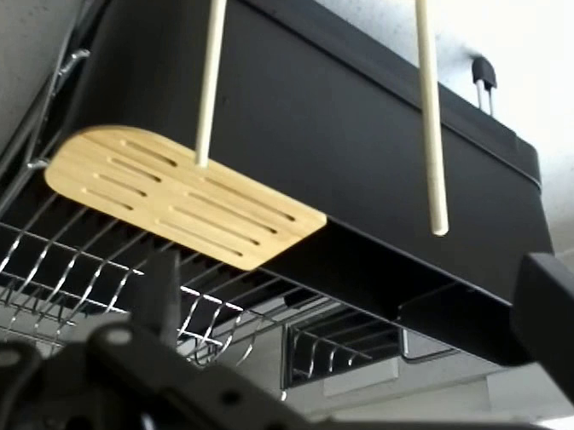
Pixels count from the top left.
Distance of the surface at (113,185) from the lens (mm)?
around 255 mm

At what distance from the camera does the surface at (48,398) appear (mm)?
around 105 mm

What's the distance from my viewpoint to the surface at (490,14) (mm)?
around 420 mm

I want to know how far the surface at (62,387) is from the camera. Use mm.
around 107 mm

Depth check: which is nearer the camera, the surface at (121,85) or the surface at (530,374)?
the surface at (121,85)

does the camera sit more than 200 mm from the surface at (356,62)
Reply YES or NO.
YES

